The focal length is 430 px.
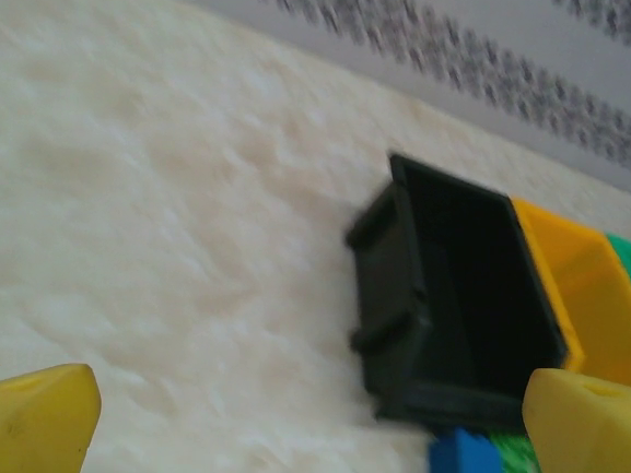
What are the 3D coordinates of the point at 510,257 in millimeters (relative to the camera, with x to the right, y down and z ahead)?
(151, 16, 335)

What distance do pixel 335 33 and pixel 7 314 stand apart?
0.431 metres

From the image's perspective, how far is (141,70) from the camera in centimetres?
36.8

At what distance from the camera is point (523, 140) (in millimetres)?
627

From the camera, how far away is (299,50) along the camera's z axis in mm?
507

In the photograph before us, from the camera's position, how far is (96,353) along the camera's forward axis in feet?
0.748

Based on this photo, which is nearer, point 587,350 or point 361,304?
point 361,304

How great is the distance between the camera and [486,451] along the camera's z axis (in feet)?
0.871

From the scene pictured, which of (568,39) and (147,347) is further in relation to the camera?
(568,39)

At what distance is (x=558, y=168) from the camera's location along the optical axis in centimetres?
65.1

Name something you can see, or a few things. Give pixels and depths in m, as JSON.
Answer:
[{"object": "blue lego", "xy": [463, 463], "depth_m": 0.255}, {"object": "black bin", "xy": [392, 282], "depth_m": 0.284}]

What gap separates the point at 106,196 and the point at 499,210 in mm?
302

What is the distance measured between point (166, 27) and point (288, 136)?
0.165 metres

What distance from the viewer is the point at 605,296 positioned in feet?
1.250

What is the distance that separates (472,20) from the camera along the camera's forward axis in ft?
1.598

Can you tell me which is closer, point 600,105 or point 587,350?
point 587,350

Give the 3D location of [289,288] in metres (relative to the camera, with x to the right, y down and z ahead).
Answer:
(-0.019, 0.037, 0.308)

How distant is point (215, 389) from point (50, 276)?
11.3 centimetres
